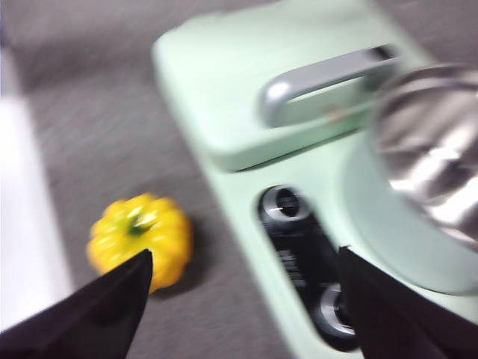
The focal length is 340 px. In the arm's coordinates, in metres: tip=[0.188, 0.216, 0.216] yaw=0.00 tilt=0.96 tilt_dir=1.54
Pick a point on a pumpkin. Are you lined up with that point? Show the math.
Pumpkin: at (140, 237)
Where the gripper would land if it went straight down: (233, 342)
Gap right in the image ≈ -0.077 m
Gap up in the image ≈ 0.067 m
Image right, in the arm's axes = (cos(yaw), sin(yaw)) = (cos(0.00), sin(0.00)) = (1.000, 0.000)
Image up, in the arm's axes = (-sin(yaw), cos(yaw)) = (0.000, 1.000)
Move = gap right × image right + gap up × image up = -0.077 × (1.000, 0.000) + 0.067 × (0.000, 1.000) = (-0.077, 0.067) m
Target = tip + move = (0.188, 0.216) + (-0.077, 0.067) = (0.111, 0.283) m
Length of the move = √((-0.077)² + 0.067²) = 0.102 m
Lined up (within 0.02 m)? 0.102 ≥ 0.02, so no
